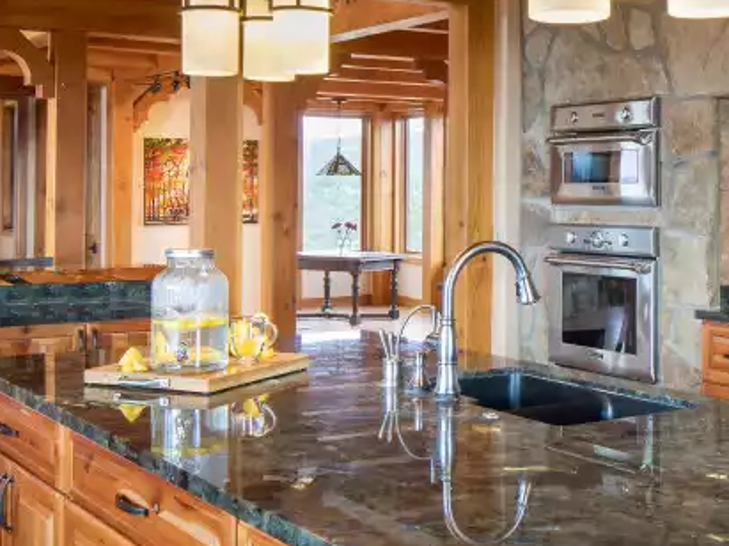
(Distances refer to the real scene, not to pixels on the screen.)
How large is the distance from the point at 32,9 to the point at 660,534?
6.80m

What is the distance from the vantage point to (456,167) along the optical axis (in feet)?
20.7

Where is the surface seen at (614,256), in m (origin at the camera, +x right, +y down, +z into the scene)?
(1.09, -0.07, 5.52)

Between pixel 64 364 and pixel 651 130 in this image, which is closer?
pixel 64 364

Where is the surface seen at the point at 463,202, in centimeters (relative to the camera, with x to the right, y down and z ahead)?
(49, -34, 627)

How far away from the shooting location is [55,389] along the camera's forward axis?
3140 mm

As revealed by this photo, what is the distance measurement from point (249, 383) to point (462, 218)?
324 centimetres

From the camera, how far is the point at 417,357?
11.6 feet

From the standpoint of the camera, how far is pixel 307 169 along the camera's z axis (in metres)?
15.5

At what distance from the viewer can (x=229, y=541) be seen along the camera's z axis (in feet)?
6.90

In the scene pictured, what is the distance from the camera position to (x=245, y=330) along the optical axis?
11.0 feet

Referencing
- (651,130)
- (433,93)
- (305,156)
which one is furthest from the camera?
(305,156)

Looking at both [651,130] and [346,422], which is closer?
[346,422]

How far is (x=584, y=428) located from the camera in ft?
8.16

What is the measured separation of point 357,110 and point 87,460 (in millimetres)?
12250

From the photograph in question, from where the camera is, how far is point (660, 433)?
242 cm

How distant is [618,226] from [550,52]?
0.93m

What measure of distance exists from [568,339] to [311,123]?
9.91 metres

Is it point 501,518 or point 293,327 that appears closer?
point 501,518

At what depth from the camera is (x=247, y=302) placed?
8778 millimetres

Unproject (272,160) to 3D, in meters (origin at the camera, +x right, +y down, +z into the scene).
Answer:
(-0.48, -0.59, 6.94)

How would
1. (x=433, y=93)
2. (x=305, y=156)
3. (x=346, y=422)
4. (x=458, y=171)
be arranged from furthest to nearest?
(x=305, y=156) → (x=433, y=93) → (x=458, y=171) → (x=346, y=422)

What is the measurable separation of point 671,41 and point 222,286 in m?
2.66
